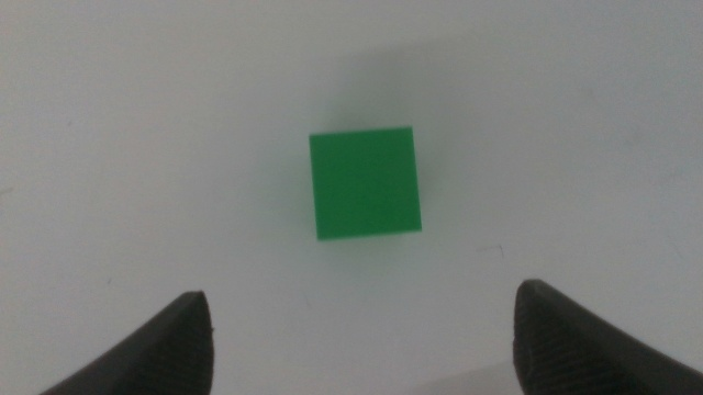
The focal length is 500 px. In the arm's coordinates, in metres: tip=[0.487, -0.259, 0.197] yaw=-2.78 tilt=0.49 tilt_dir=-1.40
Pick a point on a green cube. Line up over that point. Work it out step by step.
Green cube: pixel (365, 173)
Spot straight below the gripper: (333, 286)
Offset right in the picture: about 0.012 m
Offset up in the picture: about 0.053 m
Picture right, in the arm's axes = (cos(yaw), sin(yaw)) = (cos(-2.78), sin(-2.78)) = (-0.935, -0.354)
Picture up, in the arm's axes = (-sin(yaw), cos(yaw)) = (0.354, -0.935)
Move = offset right * picture right + offset up * picture up = 0.012 * (-0.935, -0.354) + 0.053 * (0.354, -0.935) = (0.008, -0.054) m
Target = tip + move = (0.487, -0.259) + (0.008, -0.054) = (0.495, -0.313) m
Distance to move = sqrt(0.008^2 + (-0.054)^2) = 0.055 m
Lined up before the move (within 0.02 m)? 0.055 >= 0.02, so no
